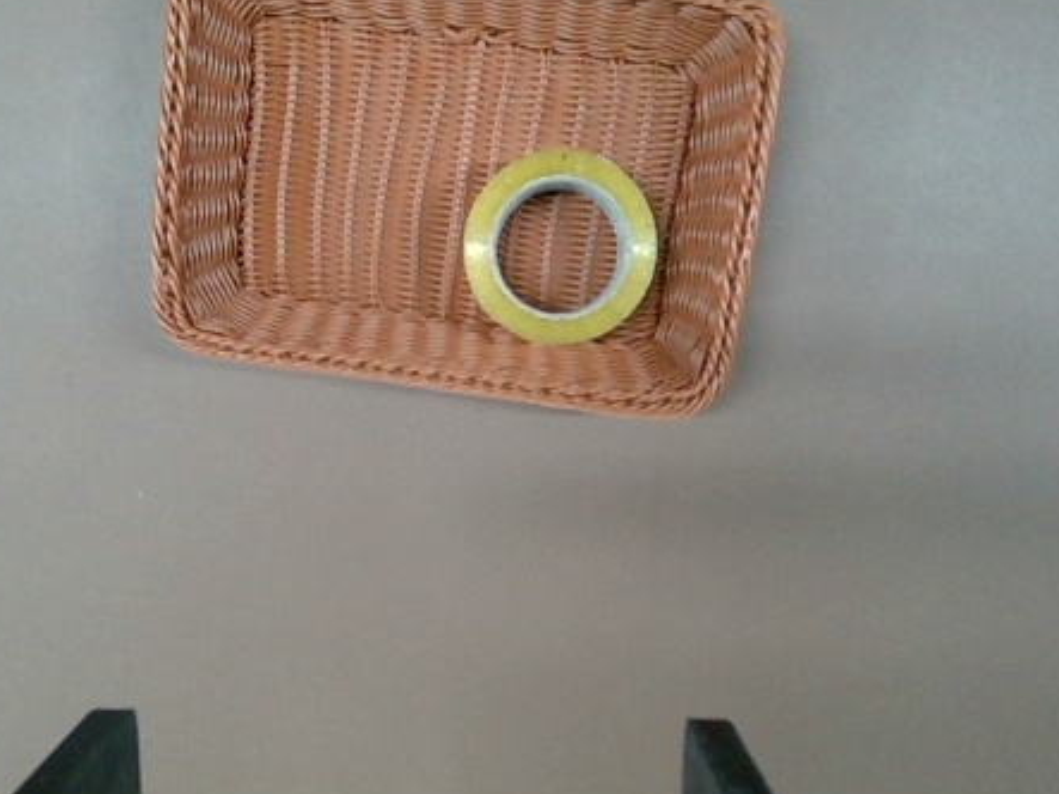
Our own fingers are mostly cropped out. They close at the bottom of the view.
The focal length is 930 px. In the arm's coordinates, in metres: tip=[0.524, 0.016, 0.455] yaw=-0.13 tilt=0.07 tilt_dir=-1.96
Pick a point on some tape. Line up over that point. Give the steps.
Tape: at (577, 170)
Spot straight below the gripper: (468, 407)
Gap right in the image: about 0.068 m
Gap up in the image: about 0.146 m
Image right, in the arm's axes = (cos(yaw), sin(yaw)) = (cos(-0.13), sin(-0.13)) = (0.992, -0.130)
Image up, in the arm's axes = (-sin(yaw), cos(yaw)) = (0.130, 0.992)
Move = gap right * image right + gap up * image up = 0.068 * (0.992, -0.130) + 0.146 * (0.130, 0.992) = (0.086, 0.136) m
Goal = tip + move = (0.524, 0.016) + (0.086, 0.136) = (0.610, 0.152) m
Distance to move = sqrt(0.086^2 + 0.136^2) = 0.161 m
Lined up before moving (within 0.02 m)? 0.161 >= 0.02, so no
